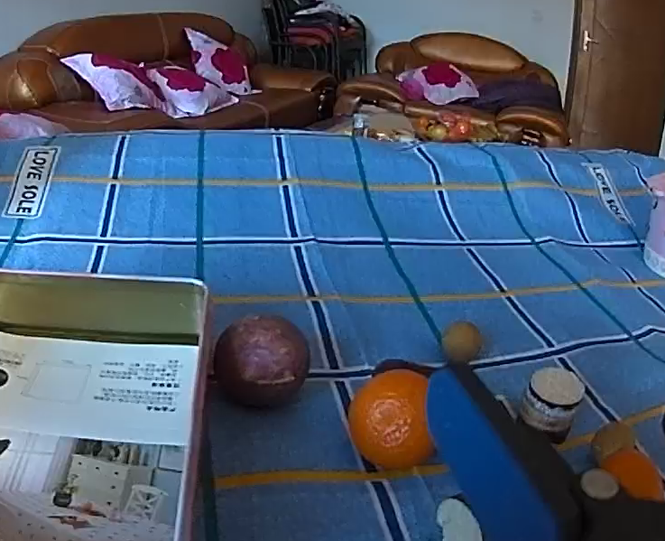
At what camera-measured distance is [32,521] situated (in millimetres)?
189

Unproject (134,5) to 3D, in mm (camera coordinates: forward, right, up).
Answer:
(2917, -1149, 1611)

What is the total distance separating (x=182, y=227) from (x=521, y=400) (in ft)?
0.964

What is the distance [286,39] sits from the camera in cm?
387.6

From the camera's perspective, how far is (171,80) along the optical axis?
2.513 metres

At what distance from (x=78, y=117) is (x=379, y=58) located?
8.441 feet

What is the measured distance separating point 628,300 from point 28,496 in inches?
17.80

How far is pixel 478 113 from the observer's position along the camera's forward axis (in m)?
3.216

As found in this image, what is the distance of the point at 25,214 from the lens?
0.416 m

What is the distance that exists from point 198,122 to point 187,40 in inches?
37.53

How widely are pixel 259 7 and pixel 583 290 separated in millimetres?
4389

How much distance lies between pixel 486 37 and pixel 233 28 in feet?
6.483

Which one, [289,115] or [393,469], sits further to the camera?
[289,115]

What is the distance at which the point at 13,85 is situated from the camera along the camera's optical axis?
2041 millimetres

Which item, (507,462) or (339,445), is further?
(339,445)

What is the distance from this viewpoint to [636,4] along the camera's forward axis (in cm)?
348.6

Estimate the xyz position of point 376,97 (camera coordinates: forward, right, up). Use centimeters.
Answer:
(342.4, 31.2, 109.1)

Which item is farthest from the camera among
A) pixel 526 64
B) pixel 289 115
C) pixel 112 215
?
pixel 526 64

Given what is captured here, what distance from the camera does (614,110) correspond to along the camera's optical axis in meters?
3.860

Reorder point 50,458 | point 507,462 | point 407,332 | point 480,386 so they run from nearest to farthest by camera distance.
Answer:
point 507,462, point 480,386, point 50,458, point 407,332

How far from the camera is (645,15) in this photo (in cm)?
349.9

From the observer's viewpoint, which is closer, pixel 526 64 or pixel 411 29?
pixel 526 64

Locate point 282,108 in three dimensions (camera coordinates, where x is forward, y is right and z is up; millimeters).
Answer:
(2986, -261, 898)
